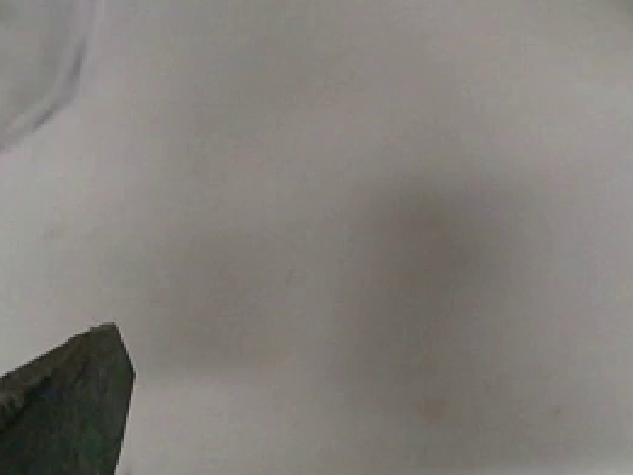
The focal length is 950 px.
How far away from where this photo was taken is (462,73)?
0.693ft

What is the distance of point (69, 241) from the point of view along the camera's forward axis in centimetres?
22.6

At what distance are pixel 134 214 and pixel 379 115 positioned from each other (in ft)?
0.202

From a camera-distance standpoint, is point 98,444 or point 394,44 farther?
point 394,44

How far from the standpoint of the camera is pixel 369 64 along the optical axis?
0.710 feet

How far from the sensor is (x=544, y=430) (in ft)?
0.638

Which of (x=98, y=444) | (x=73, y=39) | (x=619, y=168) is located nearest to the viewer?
(x=98, y=444)

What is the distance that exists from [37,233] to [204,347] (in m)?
0.051

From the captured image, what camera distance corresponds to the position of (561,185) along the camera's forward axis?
0.202 m

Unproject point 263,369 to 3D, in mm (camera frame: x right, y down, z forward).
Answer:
(-12, 29, 210)

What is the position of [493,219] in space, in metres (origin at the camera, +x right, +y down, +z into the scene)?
(0.038, -0.004, 0.204)

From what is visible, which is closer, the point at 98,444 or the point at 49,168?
the point at 98,444

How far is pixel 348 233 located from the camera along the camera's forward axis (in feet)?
0.692

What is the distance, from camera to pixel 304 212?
214 millimetres

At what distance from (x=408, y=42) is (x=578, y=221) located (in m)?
0.056

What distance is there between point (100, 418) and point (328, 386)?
76mm

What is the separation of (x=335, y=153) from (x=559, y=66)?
53mm

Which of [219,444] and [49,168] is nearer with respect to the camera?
[219,444]

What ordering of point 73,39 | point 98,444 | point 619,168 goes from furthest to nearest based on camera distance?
point 73,39, point 619,168, point 98,444

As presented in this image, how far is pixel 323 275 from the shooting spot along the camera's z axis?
210 millimetres

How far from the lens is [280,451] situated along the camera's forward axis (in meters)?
0.206

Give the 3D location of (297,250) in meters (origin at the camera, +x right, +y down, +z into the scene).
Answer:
(-0.004, 0.003, 0.213)

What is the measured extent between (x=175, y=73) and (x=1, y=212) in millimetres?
54
